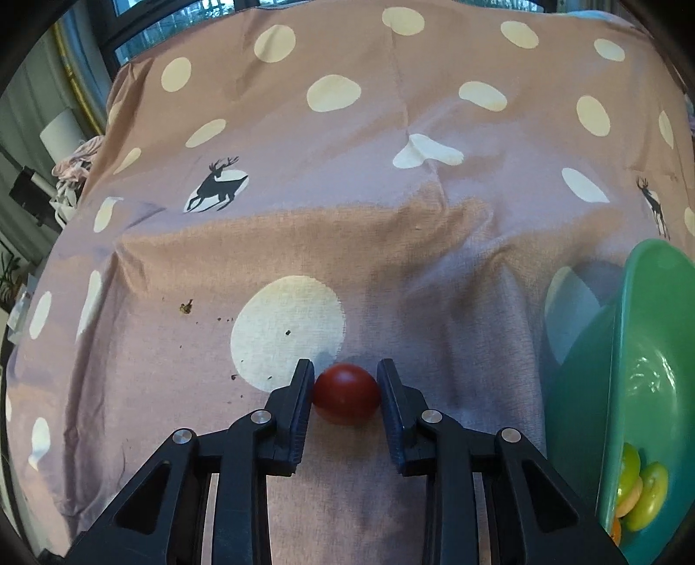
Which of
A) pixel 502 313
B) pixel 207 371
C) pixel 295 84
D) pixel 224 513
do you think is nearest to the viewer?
pixel 224 513

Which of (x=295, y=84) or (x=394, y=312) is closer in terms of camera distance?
(x=394, y=312)

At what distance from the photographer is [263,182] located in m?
0.214

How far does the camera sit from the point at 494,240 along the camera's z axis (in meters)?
0.121

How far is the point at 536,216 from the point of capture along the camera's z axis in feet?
0.546

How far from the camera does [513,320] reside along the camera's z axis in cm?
10.3

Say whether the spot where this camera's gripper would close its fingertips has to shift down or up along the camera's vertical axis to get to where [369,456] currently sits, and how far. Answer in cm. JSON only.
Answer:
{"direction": "down", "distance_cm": 3.6}

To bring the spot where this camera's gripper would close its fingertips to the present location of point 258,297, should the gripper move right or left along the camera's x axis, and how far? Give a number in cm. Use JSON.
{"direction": "left", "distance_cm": 5.6}

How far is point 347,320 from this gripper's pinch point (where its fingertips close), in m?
0.030

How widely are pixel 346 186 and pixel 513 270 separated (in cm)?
13.0

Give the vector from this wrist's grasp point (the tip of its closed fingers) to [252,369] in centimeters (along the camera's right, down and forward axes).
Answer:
(-5.3, 0.2, 0.8)

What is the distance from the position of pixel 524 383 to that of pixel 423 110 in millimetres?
293

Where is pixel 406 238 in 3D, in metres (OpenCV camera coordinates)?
(0.034, -0.034, 0.146)

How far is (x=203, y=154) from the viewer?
0.873ft

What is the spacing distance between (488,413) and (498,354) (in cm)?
2.6

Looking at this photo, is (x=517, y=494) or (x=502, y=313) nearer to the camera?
(x=517, y=494)

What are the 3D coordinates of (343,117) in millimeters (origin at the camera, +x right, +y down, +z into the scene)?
(-3, -201, 248)

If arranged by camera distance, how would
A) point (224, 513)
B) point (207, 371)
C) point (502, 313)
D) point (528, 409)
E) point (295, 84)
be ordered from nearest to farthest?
point (224, 513) → point (528, 409) → point (502, 313) → point (207, 371) → point (295, 84)

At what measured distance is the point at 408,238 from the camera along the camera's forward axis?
0.146 metres

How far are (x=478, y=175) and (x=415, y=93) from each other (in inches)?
6.73

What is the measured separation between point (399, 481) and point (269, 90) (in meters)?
0.449

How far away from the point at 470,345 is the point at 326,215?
10.3 cm

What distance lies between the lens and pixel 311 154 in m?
0.226

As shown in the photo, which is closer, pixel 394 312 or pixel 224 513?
pixel 224 513

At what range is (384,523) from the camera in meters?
0.087

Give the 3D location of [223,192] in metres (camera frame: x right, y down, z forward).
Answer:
(-0.115, -0.099, 0.217)

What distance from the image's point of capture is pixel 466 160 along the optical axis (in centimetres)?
18.2
